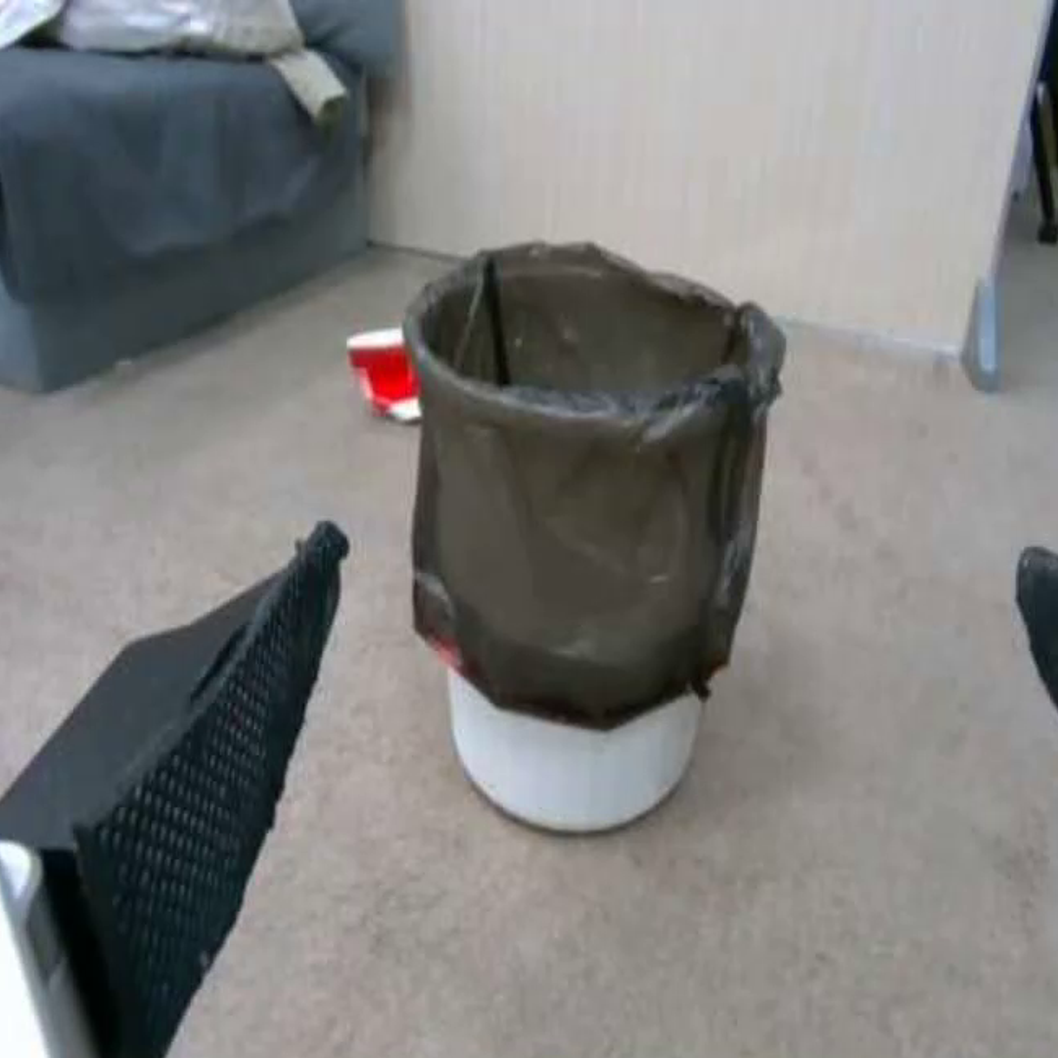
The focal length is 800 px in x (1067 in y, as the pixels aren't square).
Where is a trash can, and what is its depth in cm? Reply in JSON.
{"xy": [585, 520], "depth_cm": 45.5}
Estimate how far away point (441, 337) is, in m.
0.574
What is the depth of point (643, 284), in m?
0.618
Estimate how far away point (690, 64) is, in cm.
139.8
